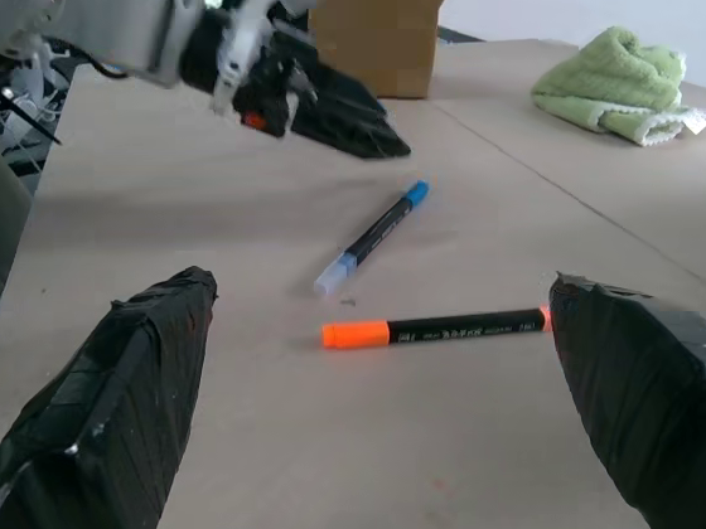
At what distance from the camera does the orange-ended pen seen at (438, 325) appear?
About 247 mm from the camera.
What's the as-the-crow-flies distance from the orange-ended pen seen at (438, 325) to the surface at (126, 425)?
It's about 198 mm.
farther from camera: the surface at (136, 471) or the surface at (504, 297)?
The surface at (504, 297), it's more distant.
How distant is the surface at (136, 471) from the surface at (160, 506)?
The distance is about 12 mm.
How much is the distance from the surface at (491, 252) to the surface at (504, 297)?
I'd say 43 mm.
Are the camera and the surface at (51, 282) separated by more than 500 mm? (yes/no)
no
Kindly provide the distance between the surface at (51, 282) and the surface at (681, 132).
The distance is about 549 mm.
How far back from the lens is the surface at (681, 132)?
Close to 485 mm.
